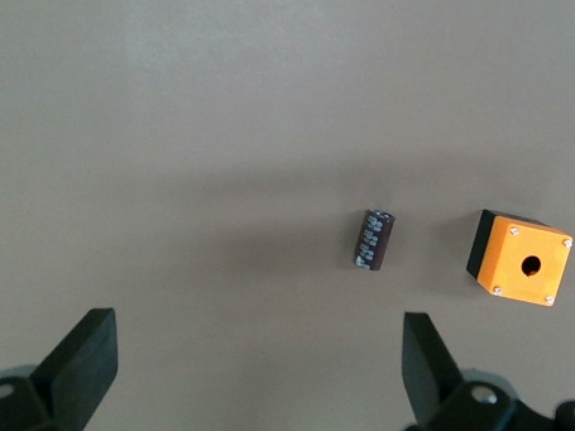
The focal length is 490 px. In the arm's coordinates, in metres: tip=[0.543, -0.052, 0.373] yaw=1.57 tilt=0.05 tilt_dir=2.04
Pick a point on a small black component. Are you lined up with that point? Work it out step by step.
Small black component: at (374, 236)
Spot straight below the gripper: (268, 168)
Offset right in the image ≈ 0.113 m
Offset up in the image ≈ -0.073 m
Image right, in the arm's axes = (cos(yaw), sin(yaw)) = (cos(1.57), sin(1.57)) = (0.001, 1.000)
Image up, in the arm's axes = (-sin(yaw), cos(yaw)) = (-1.000, 0.001)
Move = offset right × image right + offset up × image up = 0.113 × (0.001, 1.000) + (-0.073) × (-1.000, 0.001) = (0.073, 0.113) m
Goal = tip + move = (0.543, -0.052) + (0.073, 0.113) = (0.616, 0.061) m
Distance to move = √(0.073² + 0.113²) = 0.135 m
Lined up (within 0.02 m)? 0.135 ≥ 0.02, so no
